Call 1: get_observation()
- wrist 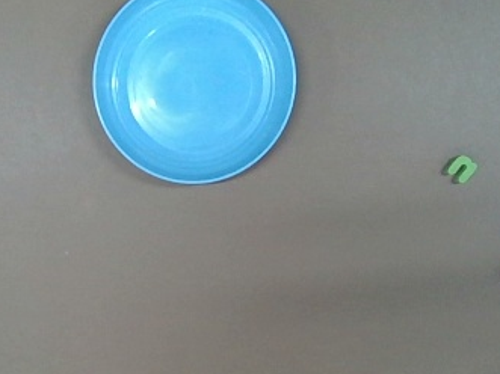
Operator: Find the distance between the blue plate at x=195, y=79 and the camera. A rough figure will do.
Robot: 591 millimetres.
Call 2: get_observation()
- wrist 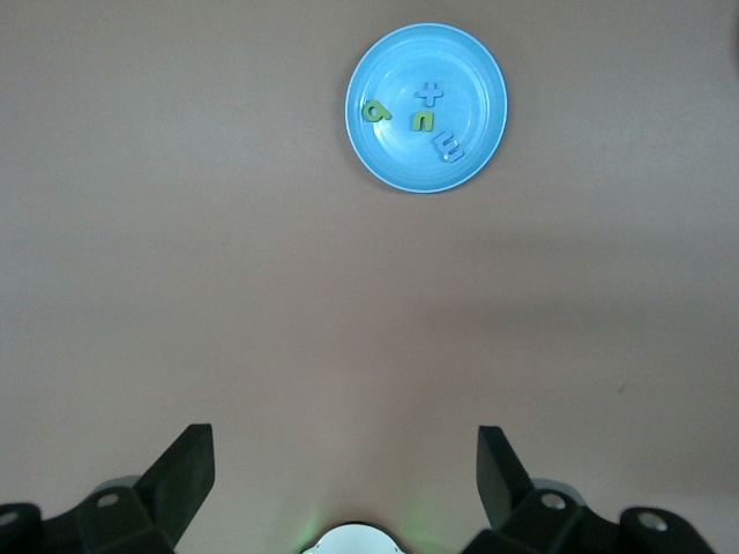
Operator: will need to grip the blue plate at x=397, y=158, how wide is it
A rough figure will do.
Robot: 199 millimetres.
